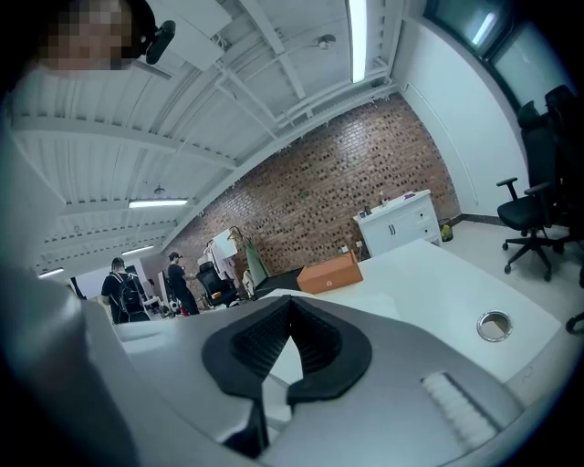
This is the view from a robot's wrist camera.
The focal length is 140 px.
more distant: point (222, 149) or point (227, 264) ... point (227, 264)
point (269, 264) z-depth ... 261 cm
point (408, 179) z-depth ... 162 cm
point (383, 155) observed depth ... 169 cm
Distance (point (383, 155), point (294, 239)) ... 196 cm
Euclidean distance point (408, 179) to point (227, 264) ... 342 cm
point (294, 239) distance from viewpoint ... 237 cm
point (269, 264) / point (222, 149) distance ... 231 cm
